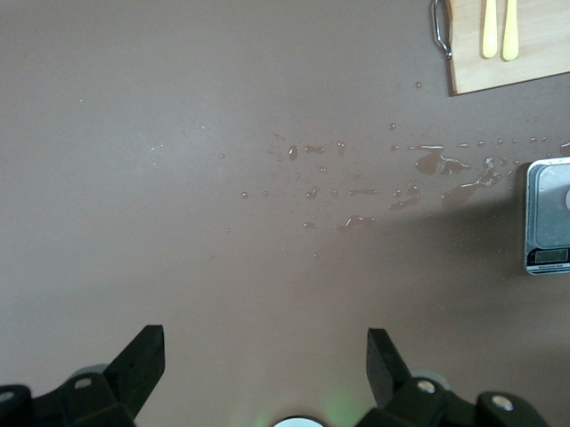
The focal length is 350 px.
What depth does the camera see the scale at (x=548, y=222) at? -> approximately 57.3 cm
Estimate the distance between the camera and the spot at (x=408, y=205). -> approximately 61.6 cm
Give the 3D distance separating the spot at (x=238, y=310) and the scale at (x=548, y=222). -> approximately 56.9 cm
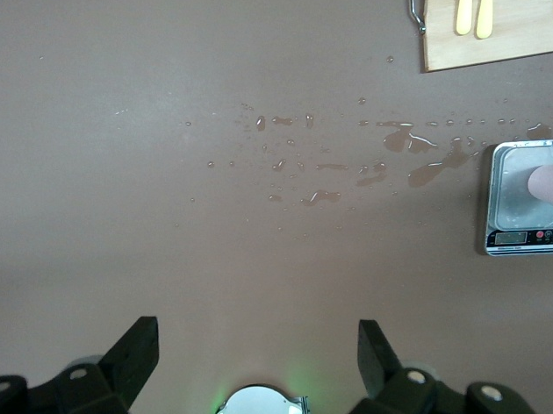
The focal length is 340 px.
What depth does the camera see the cup at (x=544, y=182) at? -> approximately 51.5 cm
Estimate the distance between the camera and the spot at (x=370, y=17). -> approximately 54.3 cm
Give the 3D distance separating the spot at (x=434, y=318) and the cup at (x=544, y=182). -> approximately 31.6 cm
